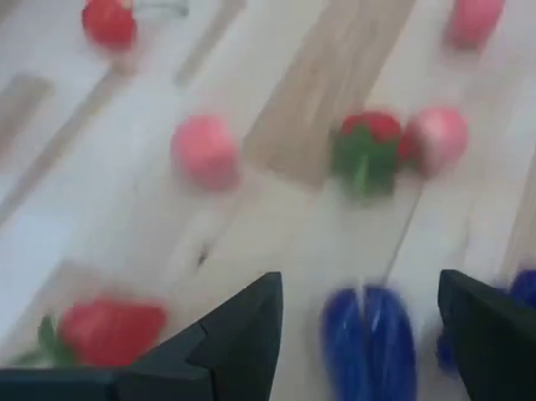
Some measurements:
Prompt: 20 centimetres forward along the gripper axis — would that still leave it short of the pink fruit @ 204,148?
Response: No

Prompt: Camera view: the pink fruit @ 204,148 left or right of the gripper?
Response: Left for the pink fruit @ 204,148.

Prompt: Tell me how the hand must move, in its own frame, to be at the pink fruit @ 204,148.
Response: The gripper should go 6.0 centimetres left, 2.6 centimetres up and 6.6 centimetres forward.

